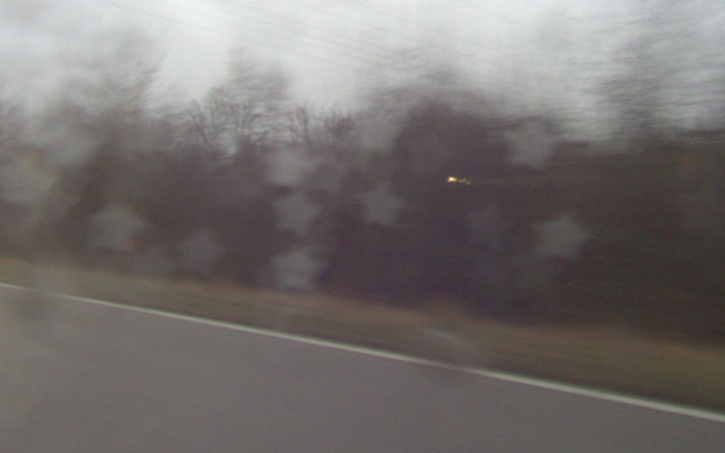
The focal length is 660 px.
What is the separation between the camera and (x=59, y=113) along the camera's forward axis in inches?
798

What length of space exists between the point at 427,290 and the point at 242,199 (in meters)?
6.37

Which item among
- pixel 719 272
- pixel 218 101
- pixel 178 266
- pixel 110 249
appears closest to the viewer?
pixel 719 272

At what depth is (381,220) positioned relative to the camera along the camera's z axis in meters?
12.0

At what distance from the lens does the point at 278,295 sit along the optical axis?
1338 cm

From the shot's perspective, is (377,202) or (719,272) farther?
(377,202)

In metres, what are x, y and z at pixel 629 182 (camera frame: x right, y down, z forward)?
(3.75, -0.61, 9.40)

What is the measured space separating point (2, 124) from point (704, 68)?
2687 cm

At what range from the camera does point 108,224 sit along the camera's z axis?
18370mm

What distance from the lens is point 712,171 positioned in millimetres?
9747

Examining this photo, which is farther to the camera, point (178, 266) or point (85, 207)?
point (85, 207)

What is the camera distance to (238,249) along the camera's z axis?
1497 cm

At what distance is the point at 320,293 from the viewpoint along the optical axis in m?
12.9

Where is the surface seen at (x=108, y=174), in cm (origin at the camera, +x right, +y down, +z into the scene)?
(-772, -152, 1957)

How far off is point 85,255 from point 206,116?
5727mm

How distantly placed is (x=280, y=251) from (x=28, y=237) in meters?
11.3

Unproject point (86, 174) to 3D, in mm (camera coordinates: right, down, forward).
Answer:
(-8184, -1493, 19095)

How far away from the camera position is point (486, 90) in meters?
12.9

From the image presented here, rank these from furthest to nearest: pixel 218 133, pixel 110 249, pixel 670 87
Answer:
pixel 218 133 > pixel 110 249 > pixel 670 87

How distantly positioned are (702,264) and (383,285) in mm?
5324

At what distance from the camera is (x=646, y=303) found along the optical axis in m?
9.41

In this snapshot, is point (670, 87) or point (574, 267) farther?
point (670, 87)

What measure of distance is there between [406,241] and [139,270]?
8.35 meters
